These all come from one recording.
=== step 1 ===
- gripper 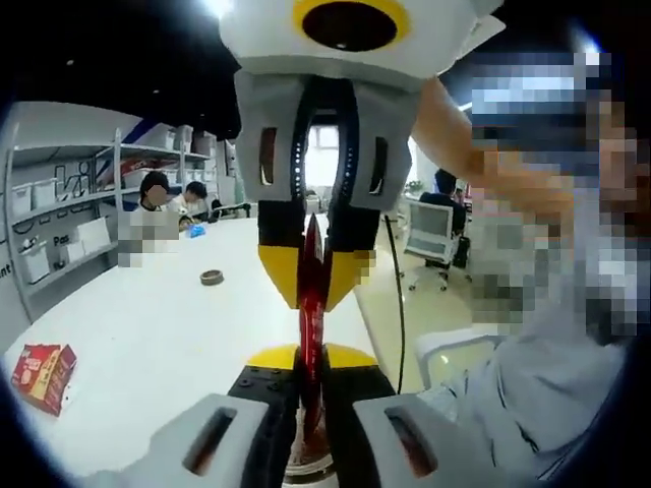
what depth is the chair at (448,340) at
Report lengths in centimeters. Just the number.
45

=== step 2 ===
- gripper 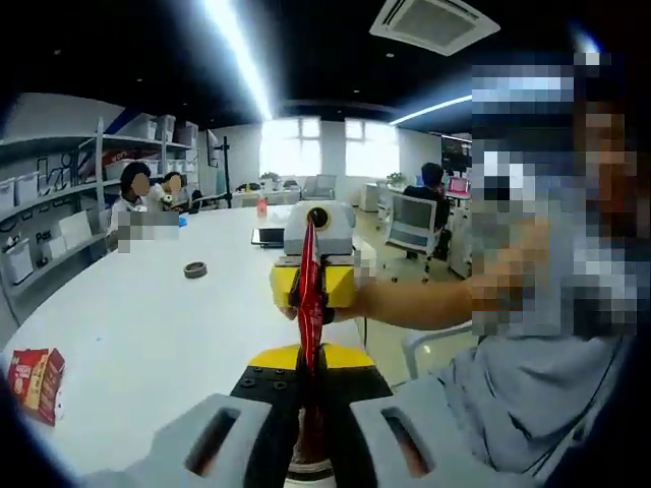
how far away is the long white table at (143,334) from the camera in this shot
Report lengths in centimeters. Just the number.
32

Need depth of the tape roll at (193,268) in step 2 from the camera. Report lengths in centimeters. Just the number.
60

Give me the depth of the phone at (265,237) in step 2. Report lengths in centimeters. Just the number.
84

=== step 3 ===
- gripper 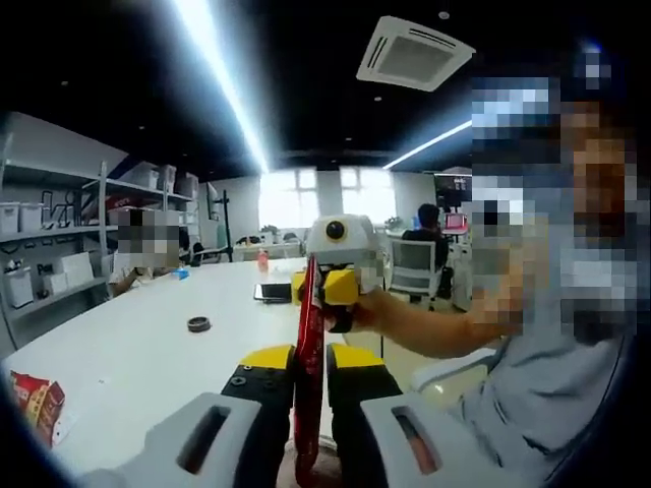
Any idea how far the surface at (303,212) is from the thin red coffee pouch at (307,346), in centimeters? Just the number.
524

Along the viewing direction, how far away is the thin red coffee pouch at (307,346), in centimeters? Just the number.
12

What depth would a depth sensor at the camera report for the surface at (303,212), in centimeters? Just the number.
527

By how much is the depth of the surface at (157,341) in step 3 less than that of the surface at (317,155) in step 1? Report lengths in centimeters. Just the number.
417

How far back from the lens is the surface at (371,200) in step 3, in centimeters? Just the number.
542

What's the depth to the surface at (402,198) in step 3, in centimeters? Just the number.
548

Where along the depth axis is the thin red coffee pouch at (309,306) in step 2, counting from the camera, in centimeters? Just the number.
12

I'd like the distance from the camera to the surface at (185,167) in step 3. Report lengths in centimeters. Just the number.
382

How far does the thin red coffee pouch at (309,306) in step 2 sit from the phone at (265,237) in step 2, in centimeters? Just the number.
75

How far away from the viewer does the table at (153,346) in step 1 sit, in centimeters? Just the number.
32

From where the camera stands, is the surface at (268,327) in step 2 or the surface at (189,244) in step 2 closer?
surface at (268,327) in step 2

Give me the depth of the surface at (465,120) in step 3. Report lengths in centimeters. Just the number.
244

